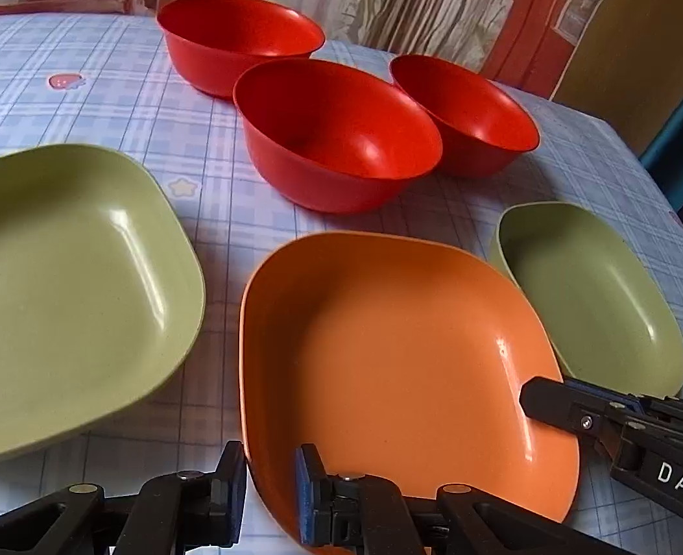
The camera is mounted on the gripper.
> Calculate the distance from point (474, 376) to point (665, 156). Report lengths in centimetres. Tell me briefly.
Between point (474, 376) and point (665, 156), the distance is 62.3cm.
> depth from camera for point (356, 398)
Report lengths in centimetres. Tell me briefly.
The z-distance from the camera to point (356, 398) is 18.9cm.
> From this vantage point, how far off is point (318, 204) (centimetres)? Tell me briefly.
Looking through the camera, point (318, 204) is about 23.5cm away.
